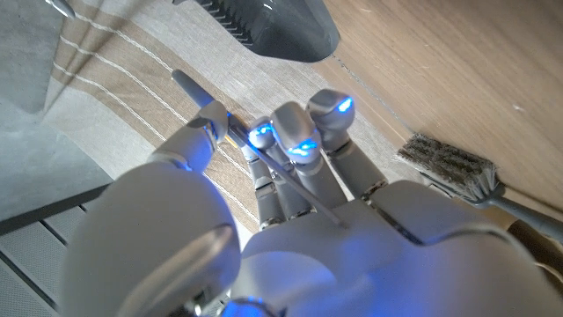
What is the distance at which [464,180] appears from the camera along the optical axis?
0.225m

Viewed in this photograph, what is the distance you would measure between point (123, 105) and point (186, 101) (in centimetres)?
27.1

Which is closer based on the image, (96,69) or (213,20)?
(213,20)

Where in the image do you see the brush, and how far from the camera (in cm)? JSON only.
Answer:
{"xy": [448, 163], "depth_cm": 24.9}

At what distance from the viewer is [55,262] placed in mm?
1088

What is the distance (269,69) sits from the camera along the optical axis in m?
0.619

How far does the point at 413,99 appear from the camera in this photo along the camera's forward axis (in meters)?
0.235

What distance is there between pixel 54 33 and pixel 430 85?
3.901ft

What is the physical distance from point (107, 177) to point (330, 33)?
1.926 metres

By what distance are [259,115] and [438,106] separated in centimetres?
51.0

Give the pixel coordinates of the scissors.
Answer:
(199,95)

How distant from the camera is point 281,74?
615 mm

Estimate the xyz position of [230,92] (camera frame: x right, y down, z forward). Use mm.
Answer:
(-161, -217, 658)

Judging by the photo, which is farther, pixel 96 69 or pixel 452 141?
pixel 96 69

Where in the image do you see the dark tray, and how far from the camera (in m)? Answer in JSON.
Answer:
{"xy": [276, 26], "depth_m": 0.355}

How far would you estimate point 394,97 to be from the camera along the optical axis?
276mm

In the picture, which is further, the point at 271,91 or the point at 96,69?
the point at 96,69

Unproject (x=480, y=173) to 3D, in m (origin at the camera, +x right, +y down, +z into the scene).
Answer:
(0.222, 0.010, 0.214)

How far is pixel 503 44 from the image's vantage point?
4.03 inches

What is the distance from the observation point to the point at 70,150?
110.5cm
